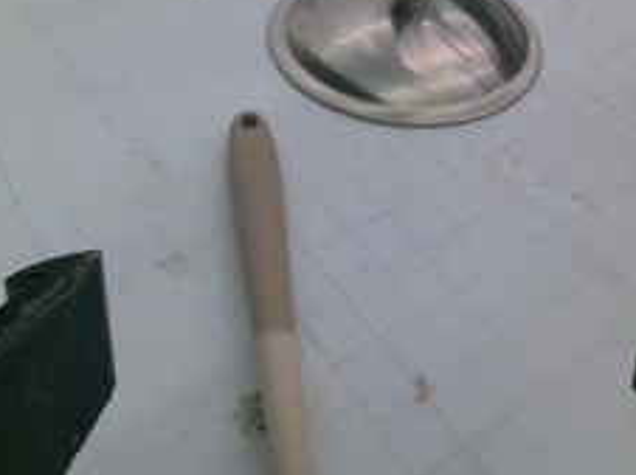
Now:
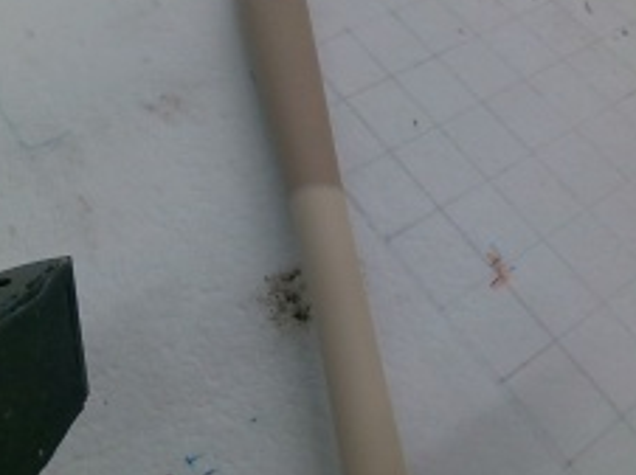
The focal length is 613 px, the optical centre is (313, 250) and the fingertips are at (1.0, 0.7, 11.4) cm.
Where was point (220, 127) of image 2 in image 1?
[212, 278]
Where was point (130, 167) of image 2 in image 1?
[143, 312]
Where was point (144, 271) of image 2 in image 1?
[149, 393]
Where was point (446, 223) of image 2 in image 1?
[383, 351]
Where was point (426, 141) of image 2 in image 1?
[371, 284]
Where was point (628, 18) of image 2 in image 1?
[550, 169]
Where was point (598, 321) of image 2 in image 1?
[501, 430]
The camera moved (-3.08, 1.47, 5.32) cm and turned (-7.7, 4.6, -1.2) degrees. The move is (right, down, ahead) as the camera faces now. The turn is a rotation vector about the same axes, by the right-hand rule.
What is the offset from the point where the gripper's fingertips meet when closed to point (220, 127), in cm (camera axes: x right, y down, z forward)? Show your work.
Same point in image 1: (212, 278)
Lens distortion: small
Without the rotation = (212, 278) rotated by (7.7, -4.6, 1.2) degrees = (160, 193)
Disparity in y = 193 - 127 = 66 px
Pixels from centre = 193 - 250 = -57 px
Depth = (focal length * move down - pixels from centre * move ahead) / disparity = (613 * 1.47 - (-57) * 5.32) / 66 = (901.11 - (-303.24)) / 66 = 1204.35 / 66 = 18.2 cm
Right of the camera = (x - centre x) * depth / focal length = (220 - 313) * 18.2 / 613 = -2.8 cm
Down from the camera = (y - centre y) * depth / focal length = (127 - 250) * 18.2 / 613 = -3.7 cm
Offset = (right, down, depth) - fingertips = (-2.8, -3.7, 18.2) - (1.0, 0.7, 11.4) = (-3.8, -4.4, 6.8) cm
Would the fingertips close on that exact spot? no
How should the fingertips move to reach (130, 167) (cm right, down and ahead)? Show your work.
Same point in image 1: (143, 312)
Lens distortion: small
Without the rotation = (143, 312) rotated by (7.7, -4.6, 1.2) degrees = (89, 226)
Disparity in y = 226 - 167 = 59 px
Pixels from centre = 226 - 250 = -24 px
Depth = (focal length * move down - pixels from centre * move ahead) / disparity = (613 * 1.47 - (-24) * 5.32) / 59 = (901.11 - (-127.68)) / 59 = 1028.79 / 59 = 17.4 cm
Right of the camera = (x - centre x) * depth / focal length = (130 - 313) * 17.4 / 613 = -5.2 cm
Down from the camera = (y - centre y) * depth / focal length = (167 - 250) * 17.4 / 613 = -2.4 cm
Offset = (right, down, depth) - fingertips = (-5.2, -2.4, 17.4) - (1.0, 0.7, 11.4) = (-6.2, -3.1, 6.0) cm
Would the fingertips close on that exact spot? no
